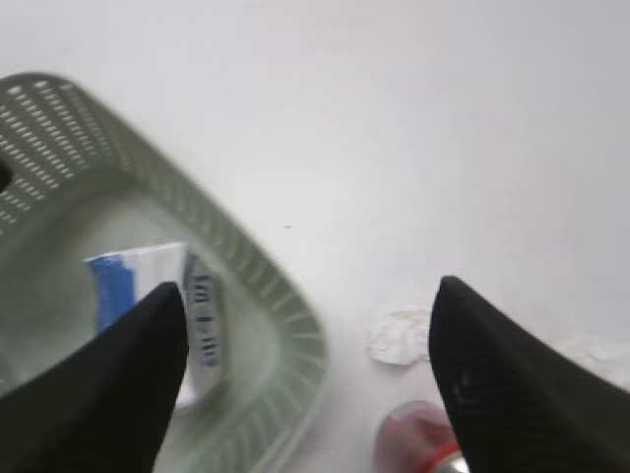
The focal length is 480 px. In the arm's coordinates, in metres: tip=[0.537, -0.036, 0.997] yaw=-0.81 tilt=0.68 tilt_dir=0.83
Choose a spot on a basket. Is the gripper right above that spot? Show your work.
Basket: pixel (284, 325)
Where the gripper would land: (324, 333)
Offset right in the picture ≈ -0.027 m
Offset up in the picture ≈ 0.005 m
Picture right, in the arm's axes = (cos(yaw), sin(yaw)) = (cos(-0.81), sin(-0.81)) = (0.689, -0.724)
Picture up, in the arm's axes = (-sin(yaw), cos(yaw)) = (0.724, 0.689)
Move = offset right × picture right + offset up × picture up = -0.027 × (0.689, -0.724) + 0.005 × (0.724, 0.689) = (-0.015, 0.023) m
New position = tip + move = (0.537, -0.036) + (-0.015, 0.023) = (0.522, -0.013) m
Distance to move = √((-0.015)² + 0.023²) = 0.027 m
Lined up (within 0.02 m)? 0.027 ≥ 0.02, so no
